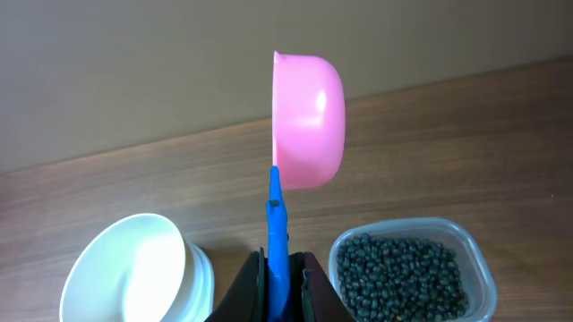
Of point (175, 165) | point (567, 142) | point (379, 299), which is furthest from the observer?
point (175, 165)

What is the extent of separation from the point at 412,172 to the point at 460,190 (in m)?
0.071

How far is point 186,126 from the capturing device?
0.622 meters

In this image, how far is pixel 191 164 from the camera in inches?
22.82

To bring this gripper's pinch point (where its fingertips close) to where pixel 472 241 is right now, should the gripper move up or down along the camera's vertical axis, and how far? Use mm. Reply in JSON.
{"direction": "down", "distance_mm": 52}

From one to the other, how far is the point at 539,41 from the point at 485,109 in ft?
0.488

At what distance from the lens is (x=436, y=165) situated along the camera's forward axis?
450 millimetres

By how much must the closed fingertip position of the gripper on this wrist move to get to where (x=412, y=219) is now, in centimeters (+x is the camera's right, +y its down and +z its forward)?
(15.0, 3.4, 24.2)

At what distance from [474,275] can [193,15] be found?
0.500 meters

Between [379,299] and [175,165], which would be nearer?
[379,299]

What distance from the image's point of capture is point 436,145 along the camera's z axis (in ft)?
1.545

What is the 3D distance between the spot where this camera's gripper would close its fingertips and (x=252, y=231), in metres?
0.378

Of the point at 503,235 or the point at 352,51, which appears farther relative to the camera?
the point at 352,51

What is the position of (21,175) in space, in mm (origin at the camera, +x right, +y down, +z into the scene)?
(-637, 37, 697)

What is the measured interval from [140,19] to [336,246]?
43.5 cm

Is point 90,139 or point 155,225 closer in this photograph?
point 155,225

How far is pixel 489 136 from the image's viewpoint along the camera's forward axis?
0.457 meters

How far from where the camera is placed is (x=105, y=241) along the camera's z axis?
0.403m

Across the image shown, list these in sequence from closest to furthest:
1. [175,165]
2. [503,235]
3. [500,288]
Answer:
[500,288], [503,235], [175,165]

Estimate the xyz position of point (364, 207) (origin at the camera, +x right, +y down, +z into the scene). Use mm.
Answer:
(123, 71, 440)

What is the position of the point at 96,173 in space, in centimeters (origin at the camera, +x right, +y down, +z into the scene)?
(-41.1, 3.0, 63.2)

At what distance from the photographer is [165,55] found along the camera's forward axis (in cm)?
48.9

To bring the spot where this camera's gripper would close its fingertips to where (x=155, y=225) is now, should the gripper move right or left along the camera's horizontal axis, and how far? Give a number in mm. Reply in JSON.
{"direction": "left", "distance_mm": 181}

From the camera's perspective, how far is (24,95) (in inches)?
21.37

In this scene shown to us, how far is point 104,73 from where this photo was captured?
512 millimetres

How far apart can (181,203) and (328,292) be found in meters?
0.505

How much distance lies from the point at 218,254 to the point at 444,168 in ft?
1.234
